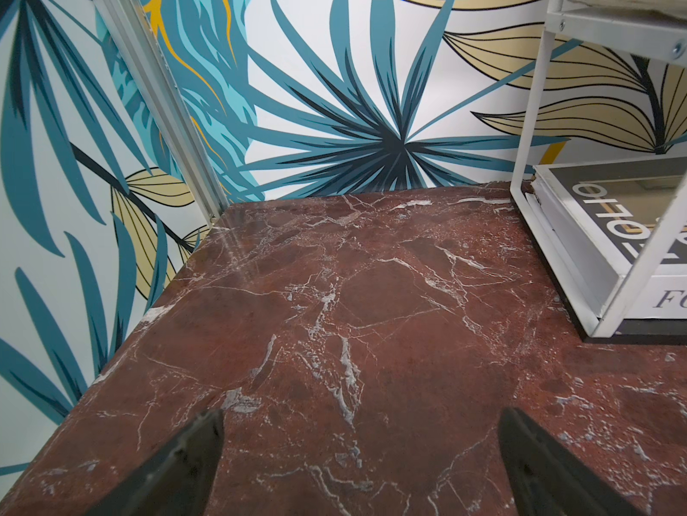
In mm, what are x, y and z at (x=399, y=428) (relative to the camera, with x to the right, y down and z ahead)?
(38, 105, 189)

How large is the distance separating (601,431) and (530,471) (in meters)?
0.144

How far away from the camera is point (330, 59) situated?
0.362m

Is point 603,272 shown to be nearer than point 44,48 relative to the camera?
Yes

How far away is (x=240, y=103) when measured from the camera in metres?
0.408

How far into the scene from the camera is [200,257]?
373 mm

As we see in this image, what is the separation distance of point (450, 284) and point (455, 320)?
4.1 cm

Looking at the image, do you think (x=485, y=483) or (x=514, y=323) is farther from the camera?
(x=514, y=323)

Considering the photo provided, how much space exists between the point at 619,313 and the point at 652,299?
0.038 metres

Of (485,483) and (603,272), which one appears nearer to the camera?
(485,483)

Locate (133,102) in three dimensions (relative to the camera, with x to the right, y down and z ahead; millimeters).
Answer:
(-266, -186, 381)

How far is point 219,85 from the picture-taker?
39.8cm

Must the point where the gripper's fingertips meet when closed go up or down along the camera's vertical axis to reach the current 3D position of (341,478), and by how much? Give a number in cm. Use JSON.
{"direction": "down", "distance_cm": 7.5}

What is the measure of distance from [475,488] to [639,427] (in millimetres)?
107

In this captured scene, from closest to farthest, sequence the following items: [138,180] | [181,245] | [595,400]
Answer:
[595,400] < [138,180] < [181,245]

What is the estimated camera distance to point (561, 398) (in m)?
0.183

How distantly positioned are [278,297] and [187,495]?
219 mm

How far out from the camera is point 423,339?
0.764ft

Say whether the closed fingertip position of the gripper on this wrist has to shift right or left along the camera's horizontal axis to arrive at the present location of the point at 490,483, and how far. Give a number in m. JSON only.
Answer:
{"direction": "right", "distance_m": 0.079}

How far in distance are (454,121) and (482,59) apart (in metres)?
0.071

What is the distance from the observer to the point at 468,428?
18.2cm

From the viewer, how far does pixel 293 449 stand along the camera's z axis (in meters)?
0.192

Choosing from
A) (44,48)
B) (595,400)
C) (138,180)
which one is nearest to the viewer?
(595,400)

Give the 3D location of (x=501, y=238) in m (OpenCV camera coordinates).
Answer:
(0.173, -0.020, 0.304)

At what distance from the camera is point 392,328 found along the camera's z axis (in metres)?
0.247

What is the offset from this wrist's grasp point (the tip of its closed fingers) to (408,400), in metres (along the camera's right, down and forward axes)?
(0.041, 0.043, 0.105)

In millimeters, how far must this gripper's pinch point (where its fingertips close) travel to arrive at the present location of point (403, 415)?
117
